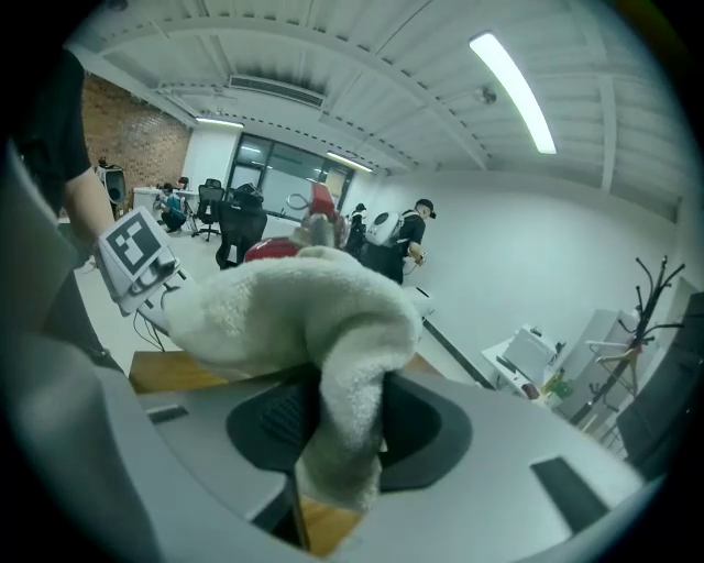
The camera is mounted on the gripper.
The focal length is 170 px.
> distance camera the point at (x=243, y=163)
about 3.46 metres
> How far from the point at (x=348, y=124) is the point at (x=480, y=180)?
about 2.65 metres
> Work out how far the point at (x=237, y=319) is from the camera's viewpoint.
about 0.07 metres
> Of the two, the point at (x=329, y=135) and the point at (x=480, y=180), which is closest to the camera?
the point at (x=480, y=180)
> quick check: the point at (x=462, y=239) or the point at (x=348, y=124) closer to cam?
the point at (x=462, y=239)
> Please report the distance between the lens and the point at (x=431, y=360).
about 1.90 metres
> Give an estimate of the distance between the point at (x=329, y=135) and the point at (x=431, y=360).
about 4.84 metres
